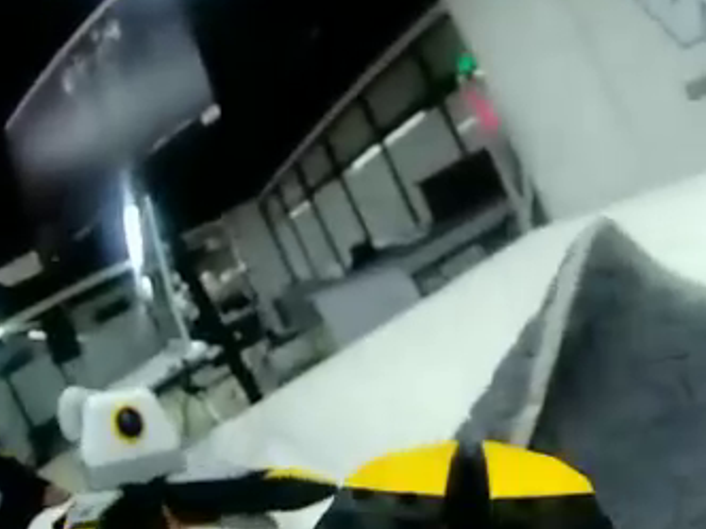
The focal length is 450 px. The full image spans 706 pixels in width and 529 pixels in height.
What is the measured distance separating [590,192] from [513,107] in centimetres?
71.6

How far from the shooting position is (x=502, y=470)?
9.0 centimetres

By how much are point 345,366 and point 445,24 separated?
3.614m

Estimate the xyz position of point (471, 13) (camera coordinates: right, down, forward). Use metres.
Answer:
(0.691, -1.612, 2.504)

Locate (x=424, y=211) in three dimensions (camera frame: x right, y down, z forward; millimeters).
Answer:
(736, -551, 4628)

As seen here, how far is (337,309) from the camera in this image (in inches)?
110.68

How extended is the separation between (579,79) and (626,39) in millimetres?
383

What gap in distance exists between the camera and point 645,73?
6.439 ft

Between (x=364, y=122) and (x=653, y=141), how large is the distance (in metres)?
3.233

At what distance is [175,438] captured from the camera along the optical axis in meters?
0.293

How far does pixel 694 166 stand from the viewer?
1.947 metres

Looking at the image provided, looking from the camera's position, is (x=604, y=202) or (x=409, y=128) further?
(x=409, y=128)

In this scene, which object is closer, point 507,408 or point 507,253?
point 507,408

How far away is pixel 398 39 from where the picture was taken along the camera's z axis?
379.0cm

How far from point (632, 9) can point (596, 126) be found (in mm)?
746

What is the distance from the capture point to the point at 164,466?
10.99 inches

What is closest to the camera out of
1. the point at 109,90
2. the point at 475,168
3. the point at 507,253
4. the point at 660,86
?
the point at 109,90

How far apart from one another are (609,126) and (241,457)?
8.183 feet

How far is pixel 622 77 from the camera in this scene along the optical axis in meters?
2.085

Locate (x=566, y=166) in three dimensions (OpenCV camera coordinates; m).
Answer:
(1.271, -0.590, 2.451)

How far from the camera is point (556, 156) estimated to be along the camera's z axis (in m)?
2.469

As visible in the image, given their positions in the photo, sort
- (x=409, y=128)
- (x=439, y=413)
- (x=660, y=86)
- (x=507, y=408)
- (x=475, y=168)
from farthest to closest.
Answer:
(x=409, y=128), (x=475, y=168), (x=660, y=86), (x=439, y=413), (x=507, y=408)

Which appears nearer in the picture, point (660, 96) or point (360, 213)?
point (660, 96)
